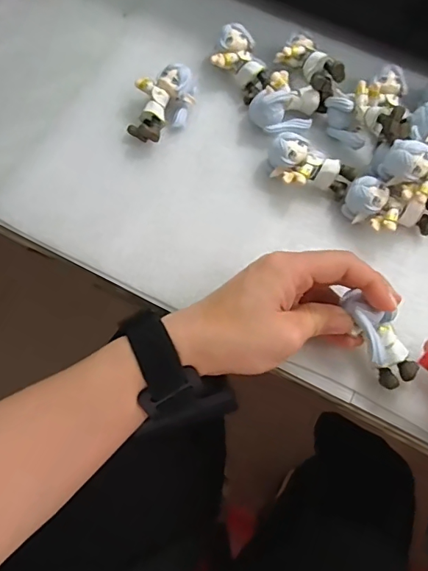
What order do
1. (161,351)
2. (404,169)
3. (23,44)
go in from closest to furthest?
(161,351) < (404,169) < (23,44)

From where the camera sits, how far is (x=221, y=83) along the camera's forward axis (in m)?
0.370

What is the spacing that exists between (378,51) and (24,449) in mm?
433

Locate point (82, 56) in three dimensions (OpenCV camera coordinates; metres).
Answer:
(-0.107, -0.188, 0.371)

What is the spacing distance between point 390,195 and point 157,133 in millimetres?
169

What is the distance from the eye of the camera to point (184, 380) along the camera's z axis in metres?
0.262

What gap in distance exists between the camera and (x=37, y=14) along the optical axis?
1.258ft

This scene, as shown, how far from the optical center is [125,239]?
325 millimetres

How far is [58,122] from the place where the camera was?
35.3cm

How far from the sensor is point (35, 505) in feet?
0.807

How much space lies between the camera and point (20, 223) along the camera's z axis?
1.050ft

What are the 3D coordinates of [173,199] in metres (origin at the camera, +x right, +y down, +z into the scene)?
(-0.030, -0.064, 0.340)

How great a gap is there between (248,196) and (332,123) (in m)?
0.090

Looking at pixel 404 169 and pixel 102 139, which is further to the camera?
pixel 102 139

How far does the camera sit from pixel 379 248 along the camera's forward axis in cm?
33.9

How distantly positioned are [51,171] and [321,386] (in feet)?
0.793

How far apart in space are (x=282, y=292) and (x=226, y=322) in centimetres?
3.5

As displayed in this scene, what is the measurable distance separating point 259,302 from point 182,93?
180 mm

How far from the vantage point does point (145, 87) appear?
33.7 cm

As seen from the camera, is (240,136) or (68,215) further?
(240,136)

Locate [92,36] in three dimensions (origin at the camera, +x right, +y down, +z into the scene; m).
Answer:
(-0.102, -0.208, 0.379)

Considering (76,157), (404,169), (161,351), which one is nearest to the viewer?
(161,351)

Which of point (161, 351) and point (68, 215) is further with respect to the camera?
point (68, 215)
